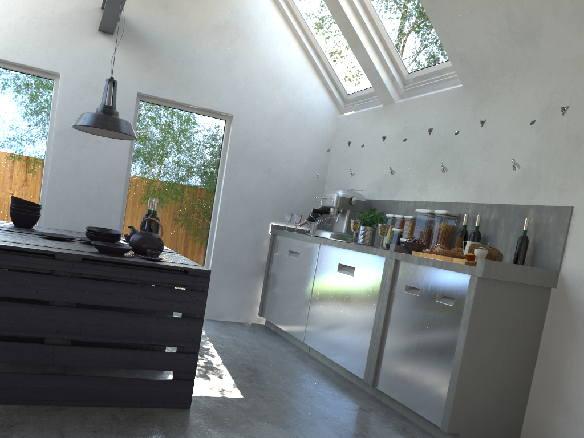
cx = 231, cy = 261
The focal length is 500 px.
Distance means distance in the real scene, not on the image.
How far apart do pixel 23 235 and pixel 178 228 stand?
222 centimetres

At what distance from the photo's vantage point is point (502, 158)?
3351 millimetres

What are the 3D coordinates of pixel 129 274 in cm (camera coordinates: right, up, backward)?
(-52, -7, -260)

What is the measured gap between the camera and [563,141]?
2959 mm

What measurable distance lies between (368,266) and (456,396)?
3.90 feet

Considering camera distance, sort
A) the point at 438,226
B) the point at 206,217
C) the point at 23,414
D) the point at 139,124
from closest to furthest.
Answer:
the point at 23,414 < the point at 438,226 < the point at 139,124 < the point at 206,217

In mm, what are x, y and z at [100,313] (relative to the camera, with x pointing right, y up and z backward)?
(-675, -267, -2574)

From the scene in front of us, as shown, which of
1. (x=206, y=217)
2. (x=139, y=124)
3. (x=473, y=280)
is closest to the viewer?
(x=473, y=280)

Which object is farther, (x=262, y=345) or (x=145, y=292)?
(x=262, y=345)

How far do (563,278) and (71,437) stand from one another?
9.17ft

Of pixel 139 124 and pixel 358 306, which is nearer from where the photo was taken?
pixel 358 306

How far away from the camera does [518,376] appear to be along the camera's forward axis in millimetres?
2924

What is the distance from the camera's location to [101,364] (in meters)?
2.61

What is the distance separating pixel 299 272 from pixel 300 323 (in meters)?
0.47

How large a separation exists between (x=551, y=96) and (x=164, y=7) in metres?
3.35

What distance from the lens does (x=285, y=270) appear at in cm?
497

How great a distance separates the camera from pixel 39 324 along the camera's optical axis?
2.49 meters

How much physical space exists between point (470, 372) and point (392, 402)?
73cm

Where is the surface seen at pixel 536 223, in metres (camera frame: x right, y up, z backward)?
(1.87, 0.23, -3.04)

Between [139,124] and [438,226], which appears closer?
[438,226]

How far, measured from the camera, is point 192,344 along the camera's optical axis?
2763mm

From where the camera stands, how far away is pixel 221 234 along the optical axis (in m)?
5.19

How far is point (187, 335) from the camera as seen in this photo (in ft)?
9.01
